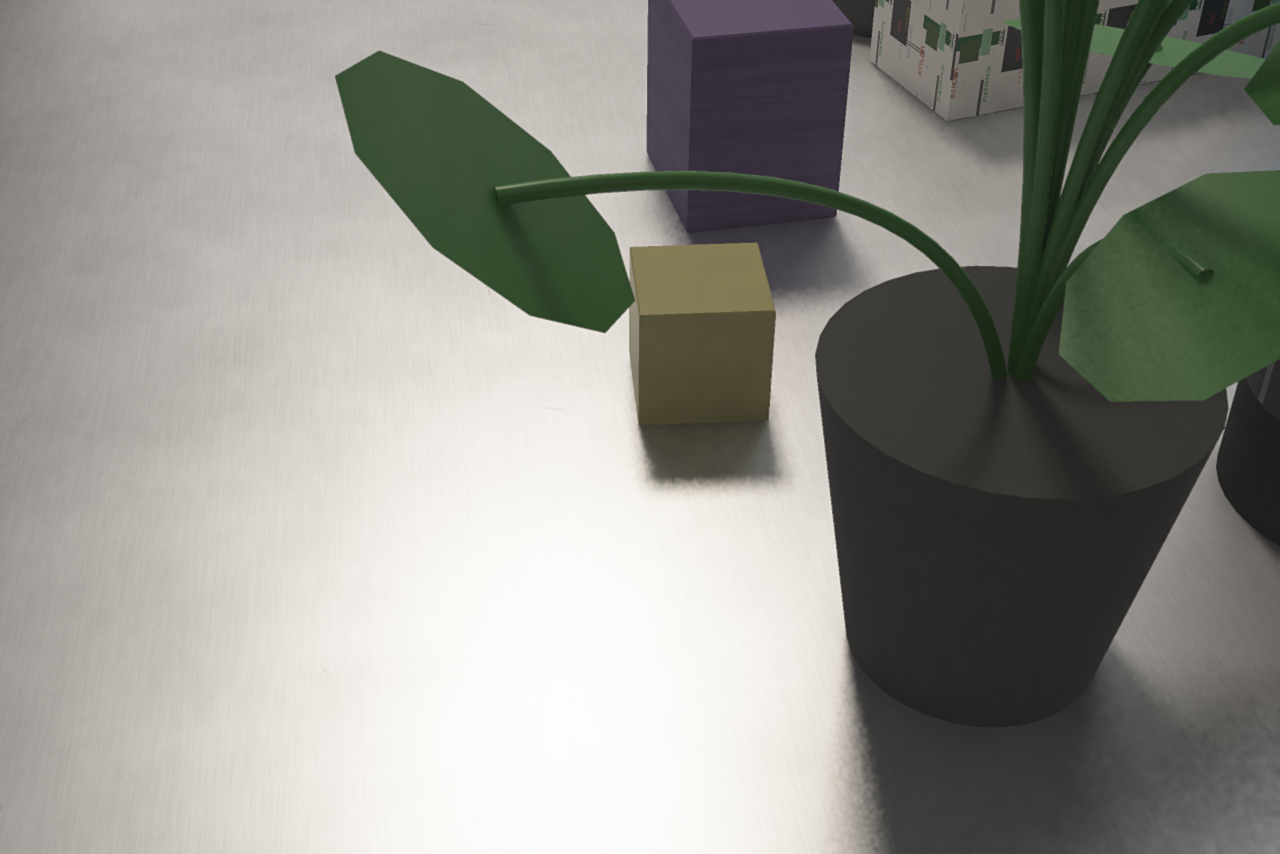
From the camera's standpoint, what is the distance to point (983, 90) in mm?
723

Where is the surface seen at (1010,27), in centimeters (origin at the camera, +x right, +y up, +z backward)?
(16.5, 17.8, -70.9)

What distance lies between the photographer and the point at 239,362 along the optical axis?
568 millimetres

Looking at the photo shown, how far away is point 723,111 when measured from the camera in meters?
0.614

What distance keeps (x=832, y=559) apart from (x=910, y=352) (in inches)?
3.79

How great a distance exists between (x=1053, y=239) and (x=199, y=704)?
256 millimetres

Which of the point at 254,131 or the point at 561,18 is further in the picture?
the point at 561,18

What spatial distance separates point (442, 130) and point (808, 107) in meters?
0.325

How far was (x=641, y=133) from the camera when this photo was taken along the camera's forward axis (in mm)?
715

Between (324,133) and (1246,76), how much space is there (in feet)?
1.398

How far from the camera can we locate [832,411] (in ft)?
1.290

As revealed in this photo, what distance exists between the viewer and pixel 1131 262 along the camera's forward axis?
12.88 inches

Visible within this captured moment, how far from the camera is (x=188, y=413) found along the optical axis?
1.783 ft

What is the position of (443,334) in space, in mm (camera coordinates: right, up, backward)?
(-72, 34, -583)

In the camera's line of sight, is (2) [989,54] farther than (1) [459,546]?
Yes

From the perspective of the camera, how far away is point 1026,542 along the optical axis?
0.375m

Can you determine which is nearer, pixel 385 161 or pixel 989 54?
pixel 385 161
